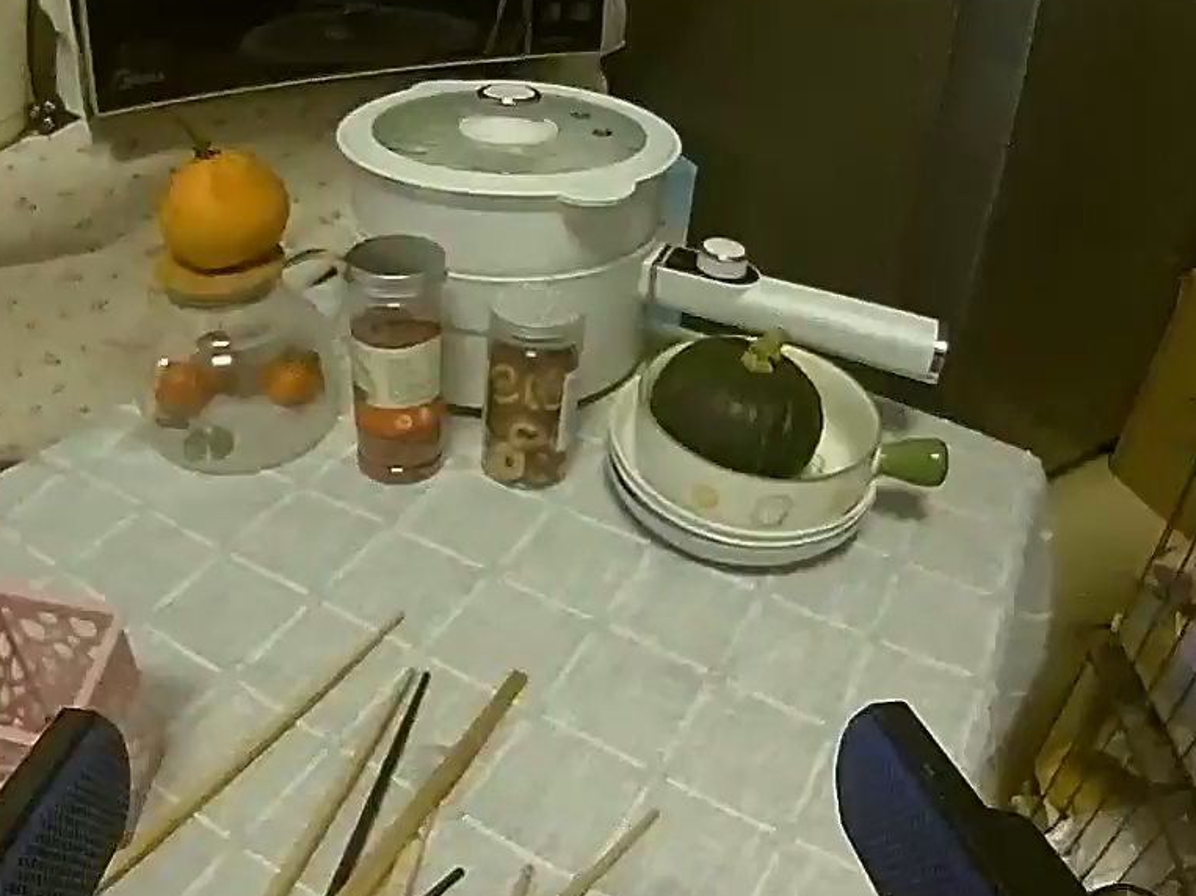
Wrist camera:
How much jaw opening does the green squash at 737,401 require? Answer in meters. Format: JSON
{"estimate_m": 0.098}
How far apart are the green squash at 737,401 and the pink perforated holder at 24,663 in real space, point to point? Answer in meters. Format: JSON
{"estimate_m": 0.387}
